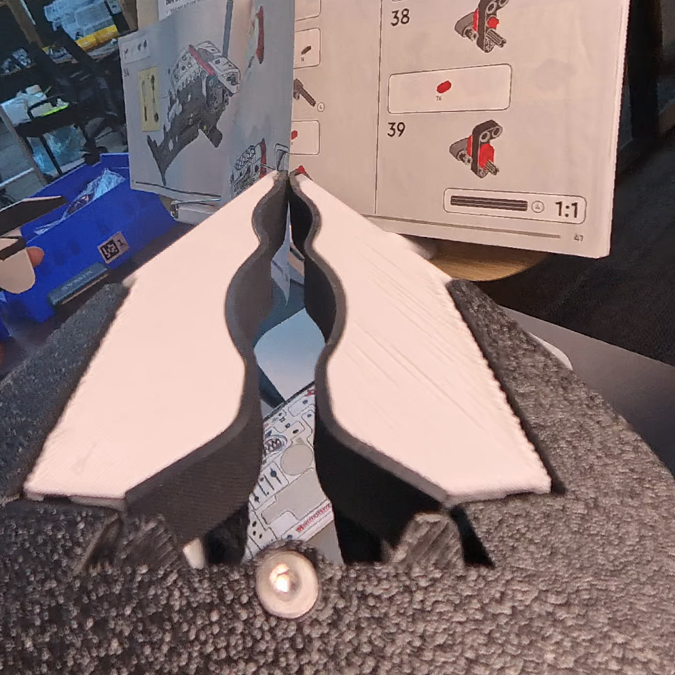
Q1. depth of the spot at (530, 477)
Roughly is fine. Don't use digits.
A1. Seven centimetres.

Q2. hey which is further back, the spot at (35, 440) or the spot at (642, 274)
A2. The spot at (642, 274).

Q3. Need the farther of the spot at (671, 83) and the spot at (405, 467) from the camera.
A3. The spot at (671, 83).

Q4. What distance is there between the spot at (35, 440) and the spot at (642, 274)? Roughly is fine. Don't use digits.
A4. One hundred fifty-seven centimetres.

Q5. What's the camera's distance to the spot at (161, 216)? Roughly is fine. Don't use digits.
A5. Seventy-seven centimetres.

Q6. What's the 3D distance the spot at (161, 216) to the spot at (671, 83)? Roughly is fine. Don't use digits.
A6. Two hundred twenty-two centimetres.

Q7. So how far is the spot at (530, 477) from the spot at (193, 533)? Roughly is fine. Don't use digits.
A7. Four centimetres.

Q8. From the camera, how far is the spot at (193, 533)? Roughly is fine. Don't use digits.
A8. Eight centimetres.

